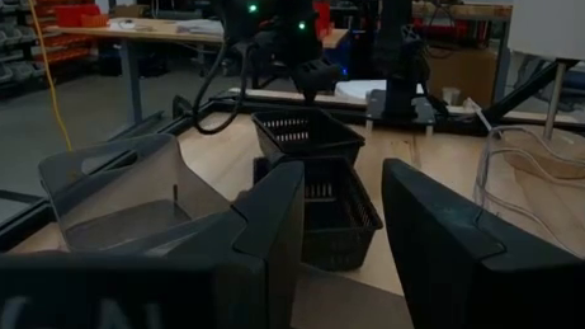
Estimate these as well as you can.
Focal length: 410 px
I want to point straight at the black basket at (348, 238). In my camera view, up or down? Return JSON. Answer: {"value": "down"}
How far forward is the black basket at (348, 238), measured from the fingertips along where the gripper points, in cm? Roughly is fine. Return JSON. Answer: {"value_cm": 21}
